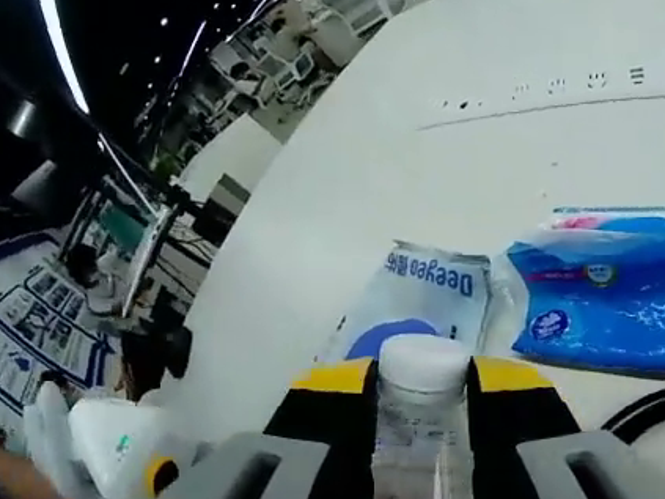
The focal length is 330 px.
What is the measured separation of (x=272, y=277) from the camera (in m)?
0.46

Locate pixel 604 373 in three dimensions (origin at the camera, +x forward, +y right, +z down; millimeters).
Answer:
(129, 142, 76)

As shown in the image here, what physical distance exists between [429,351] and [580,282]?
106 mm

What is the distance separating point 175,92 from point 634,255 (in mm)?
6387

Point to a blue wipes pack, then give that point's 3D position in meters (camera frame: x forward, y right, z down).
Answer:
[639, 285], at (0.114, 0.150, 0.024)

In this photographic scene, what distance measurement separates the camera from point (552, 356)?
5.85 inches

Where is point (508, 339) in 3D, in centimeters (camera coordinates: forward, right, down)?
(18.2, 10.6, 5.9)

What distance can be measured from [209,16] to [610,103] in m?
6.29

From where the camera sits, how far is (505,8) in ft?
1.36

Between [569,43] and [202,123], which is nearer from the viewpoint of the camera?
[569,43]

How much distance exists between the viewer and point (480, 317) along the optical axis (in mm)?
198

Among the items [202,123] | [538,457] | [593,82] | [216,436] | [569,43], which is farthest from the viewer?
[202,123]

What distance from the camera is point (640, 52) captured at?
17.8 cm

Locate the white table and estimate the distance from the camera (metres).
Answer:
(639, 16), 0.189 metres

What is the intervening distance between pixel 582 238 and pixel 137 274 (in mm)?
813

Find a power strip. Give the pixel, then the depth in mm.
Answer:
(543, 87), 264 mm

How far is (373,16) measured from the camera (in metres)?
2.37

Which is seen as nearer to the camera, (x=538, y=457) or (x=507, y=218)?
(x=538, y=457)

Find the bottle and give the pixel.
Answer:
(418, 496)

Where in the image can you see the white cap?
(425,367)

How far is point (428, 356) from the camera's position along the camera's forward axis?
4.11 inches

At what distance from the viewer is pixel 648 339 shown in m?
0.10
